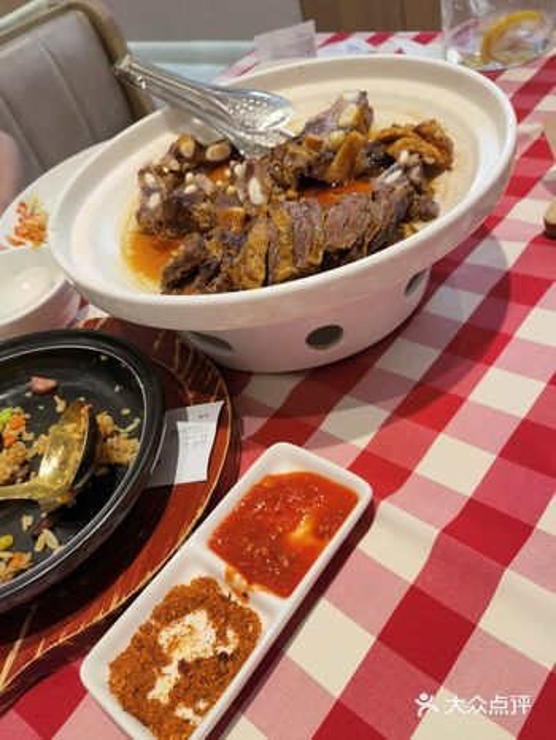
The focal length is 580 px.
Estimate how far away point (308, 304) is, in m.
0.38
